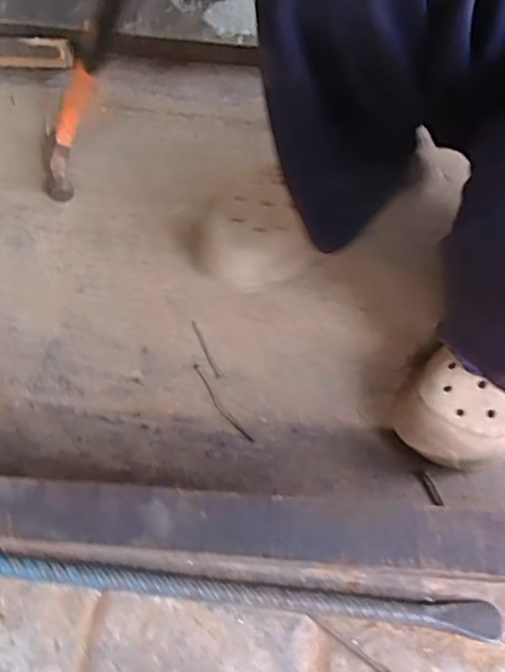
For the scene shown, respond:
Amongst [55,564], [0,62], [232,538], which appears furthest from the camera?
[0,62]

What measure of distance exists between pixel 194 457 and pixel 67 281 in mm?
246

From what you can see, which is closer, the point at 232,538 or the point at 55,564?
the point at 232,538

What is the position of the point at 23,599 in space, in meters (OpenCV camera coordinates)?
(-0.213, 0.244, 0.503)

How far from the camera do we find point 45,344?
23.95 inches

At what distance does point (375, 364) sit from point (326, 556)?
0.818 ft

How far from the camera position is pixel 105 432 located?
577 mm

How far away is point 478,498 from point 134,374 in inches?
14.19

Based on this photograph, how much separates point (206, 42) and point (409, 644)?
0.70 metres

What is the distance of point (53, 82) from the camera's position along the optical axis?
73.6 cm

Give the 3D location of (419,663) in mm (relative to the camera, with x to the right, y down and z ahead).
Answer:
(141, 285, 507)

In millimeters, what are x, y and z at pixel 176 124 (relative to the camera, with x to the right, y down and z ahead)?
(-102, -266, 735)

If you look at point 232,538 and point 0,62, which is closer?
point 232,538

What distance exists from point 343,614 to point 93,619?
0.732ft

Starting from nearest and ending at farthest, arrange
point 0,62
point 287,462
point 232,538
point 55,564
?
point 232,538
point 55,564
point 287,462
point 0,62

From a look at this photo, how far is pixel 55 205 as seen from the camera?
67.4 centimetres

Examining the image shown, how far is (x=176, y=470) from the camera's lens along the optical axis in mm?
569

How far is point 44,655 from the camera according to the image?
0.49 meters

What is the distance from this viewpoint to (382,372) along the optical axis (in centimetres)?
62.0

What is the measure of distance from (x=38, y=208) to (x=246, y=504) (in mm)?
443

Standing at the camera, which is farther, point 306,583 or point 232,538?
point 306,583

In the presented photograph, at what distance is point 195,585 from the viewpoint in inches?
20.00

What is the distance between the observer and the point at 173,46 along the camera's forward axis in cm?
72.6
